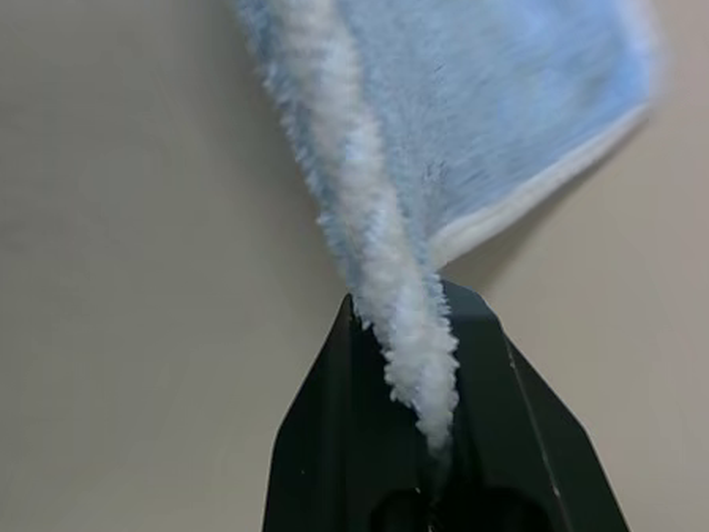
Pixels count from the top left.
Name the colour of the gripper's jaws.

Black or very dark

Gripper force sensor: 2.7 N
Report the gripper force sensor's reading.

2.7 N

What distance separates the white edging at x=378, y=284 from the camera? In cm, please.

About 6.8 cm.

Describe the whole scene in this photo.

A dark gripper at the bottom of the view has a fluffy light blue cloth with white edges between its jaws. The cloth extends up towards the top of the photo, against a plain beige-grey surface. Parts of the picture are slightly blurred.

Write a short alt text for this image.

A robotic gripper holds a fuzzy blue and white cloth over a plain, pale surface.

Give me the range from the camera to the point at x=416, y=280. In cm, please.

About 6.9 cm.

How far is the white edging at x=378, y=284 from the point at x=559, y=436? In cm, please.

Close to 2.4 cm.

